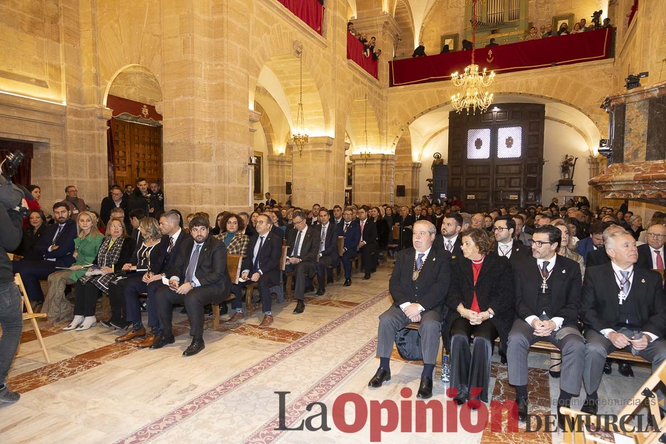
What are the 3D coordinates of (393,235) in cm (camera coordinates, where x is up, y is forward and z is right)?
(-32, 977, 147)

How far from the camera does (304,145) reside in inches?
454

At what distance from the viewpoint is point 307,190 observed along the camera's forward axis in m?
11.6

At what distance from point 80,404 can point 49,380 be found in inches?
24.9

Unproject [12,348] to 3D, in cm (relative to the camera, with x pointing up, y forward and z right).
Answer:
(-98, 310, -248)

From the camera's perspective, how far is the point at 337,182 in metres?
11.8

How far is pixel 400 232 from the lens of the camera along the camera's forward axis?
31.8 feet

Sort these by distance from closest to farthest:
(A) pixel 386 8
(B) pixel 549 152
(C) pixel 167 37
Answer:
(C) pixel 167 37, (A) pixel 386 8, (B) pixel 549 152

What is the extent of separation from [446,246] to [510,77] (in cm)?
1129

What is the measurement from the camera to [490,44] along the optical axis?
14.0m

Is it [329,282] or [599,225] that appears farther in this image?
[329,282]

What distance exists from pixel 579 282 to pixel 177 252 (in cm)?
404

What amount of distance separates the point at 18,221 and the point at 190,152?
438cm

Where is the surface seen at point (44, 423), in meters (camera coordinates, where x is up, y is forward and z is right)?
(-1.42, 2.81, -2.03)

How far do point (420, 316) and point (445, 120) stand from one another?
16.8 m

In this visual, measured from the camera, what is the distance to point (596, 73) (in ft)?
40.2

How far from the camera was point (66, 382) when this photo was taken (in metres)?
3.40

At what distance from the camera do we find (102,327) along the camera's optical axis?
4.81 m

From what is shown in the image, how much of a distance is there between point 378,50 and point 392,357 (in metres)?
13.1

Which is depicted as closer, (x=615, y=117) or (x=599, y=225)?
(x=615, y=117)

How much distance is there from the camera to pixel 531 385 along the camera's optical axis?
349 cm

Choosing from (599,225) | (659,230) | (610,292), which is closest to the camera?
(610,292)

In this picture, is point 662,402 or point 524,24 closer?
point 662,402
